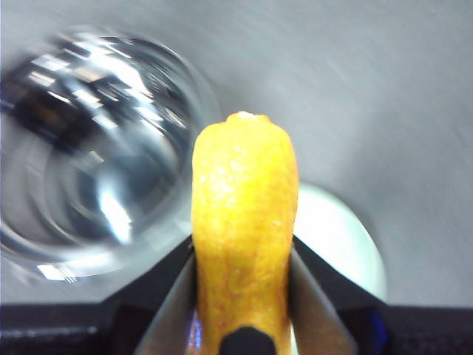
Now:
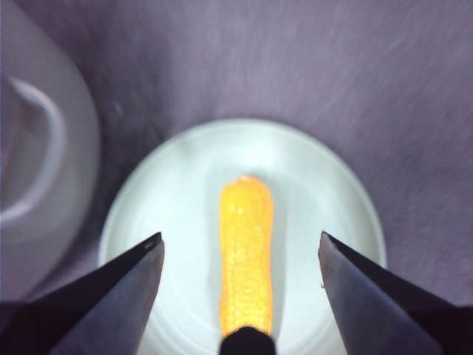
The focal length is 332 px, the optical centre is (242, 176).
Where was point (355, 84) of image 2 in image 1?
[390, 179]
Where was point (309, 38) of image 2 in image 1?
[367, 139]
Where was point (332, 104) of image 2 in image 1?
[372, 189]
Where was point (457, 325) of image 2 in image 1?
on the gripper
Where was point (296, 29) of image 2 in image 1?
[360, 131]
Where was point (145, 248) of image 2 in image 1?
on the gripper
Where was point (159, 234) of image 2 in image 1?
on the gripper
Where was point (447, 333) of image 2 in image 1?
on the gripper
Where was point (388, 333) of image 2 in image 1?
on the gripper
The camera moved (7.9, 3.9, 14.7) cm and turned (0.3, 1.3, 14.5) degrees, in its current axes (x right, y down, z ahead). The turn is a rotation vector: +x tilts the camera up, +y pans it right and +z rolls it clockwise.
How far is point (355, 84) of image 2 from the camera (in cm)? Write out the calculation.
Match in image 1: (390, 179)
Lens distortion: small
Corrected for the turn = (390, 179) rotated by (-0.3, -1.3, -14.5) degrees = (377, 145)
Parallax in y = 145 - 84 = 61 px
Pixels from centre = 145 - 176 = -31 px
Depth = (focal length × move down - pixels from centre × move ahead) / parallax = (332 × 3.9 - (-31) × 14.7) / 61 = (1294.8 - (-455.7)) / 61 = 1750.5 / 61 = 28.7 cm
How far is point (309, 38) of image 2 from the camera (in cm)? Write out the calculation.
Match in image 1: (367, 139)
Lens distortion: small
Corrected for the turn = (367, 139) rotated by (-0.3, -1.3, -14.5) degrees = (346, 112)
Parallax in y = 112 - 38 = 74 px
Pixels from centre = 112 - 176 = -64 px
Depth = (focal length × move down - pixels from centre × move ahead) / parallax = (332 × 3.9 - (-64) × 14.7) / 74 = (1294.8 - (-940.8)) / 74 = 2235.6 / 74 = 30.2 cm
